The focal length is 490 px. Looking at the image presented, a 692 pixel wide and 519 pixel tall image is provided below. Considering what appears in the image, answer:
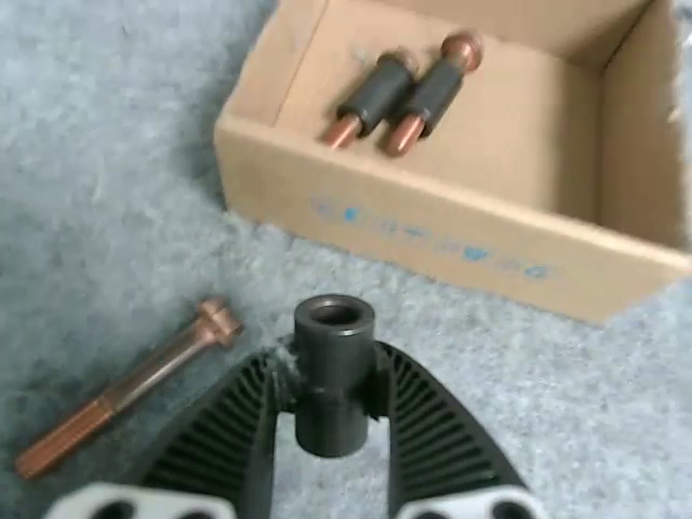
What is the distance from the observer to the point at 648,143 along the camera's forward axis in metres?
0.19

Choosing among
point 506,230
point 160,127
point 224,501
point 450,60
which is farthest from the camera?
point 450,60

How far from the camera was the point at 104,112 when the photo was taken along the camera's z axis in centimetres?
20.0

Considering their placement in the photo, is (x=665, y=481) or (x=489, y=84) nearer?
(x=665, y=481)

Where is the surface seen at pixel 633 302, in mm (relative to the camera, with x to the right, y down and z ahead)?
(95, 15, 169)

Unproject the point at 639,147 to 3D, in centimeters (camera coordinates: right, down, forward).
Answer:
(11.3, -4.5, 19.7)

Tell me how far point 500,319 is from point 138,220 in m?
0.14

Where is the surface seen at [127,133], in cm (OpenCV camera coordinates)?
(-9.3, -5.1, 19.8)

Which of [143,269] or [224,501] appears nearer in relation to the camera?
[224,501]

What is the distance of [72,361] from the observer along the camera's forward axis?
156 mm

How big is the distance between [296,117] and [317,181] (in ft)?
0.24

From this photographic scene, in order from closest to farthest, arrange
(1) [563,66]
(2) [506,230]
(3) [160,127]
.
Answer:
(2) [506,230] < (3) [160,127] < (1) [563,66]

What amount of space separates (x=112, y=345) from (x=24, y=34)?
154mm

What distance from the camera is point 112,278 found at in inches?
6.69

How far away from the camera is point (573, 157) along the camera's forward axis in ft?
0.75

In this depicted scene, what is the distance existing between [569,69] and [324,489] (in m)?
0.23

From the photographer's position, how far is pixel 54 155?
0.617 feet

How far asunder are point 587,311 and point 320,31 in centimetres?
17.7

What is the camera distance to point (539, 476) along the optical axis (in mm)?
161

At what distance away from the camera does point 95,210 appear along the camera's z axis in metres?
0.18

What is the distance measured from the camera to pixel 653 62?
0.21 metres

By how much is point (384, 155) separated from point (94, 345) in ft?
0.43

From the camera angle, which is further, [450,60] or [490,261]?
[450,60]
